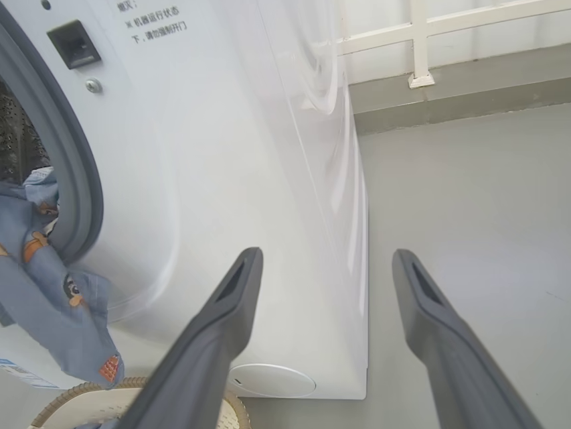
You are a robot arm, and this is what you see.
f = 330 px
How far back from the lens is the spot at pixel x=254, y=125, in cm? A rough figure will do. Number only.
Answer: 17
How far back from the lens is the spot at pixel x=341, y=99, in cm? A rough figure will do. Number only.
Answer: 44
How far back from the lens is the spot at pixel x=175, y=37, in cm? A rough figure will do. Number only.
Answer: 15
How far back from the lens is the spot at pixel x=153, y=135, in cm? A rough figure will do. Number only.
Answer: 20
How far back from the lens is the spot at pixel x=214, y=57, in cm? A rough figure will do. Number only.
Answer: 15
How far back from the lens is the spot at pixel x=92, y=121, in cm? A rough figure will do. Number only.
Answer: 21
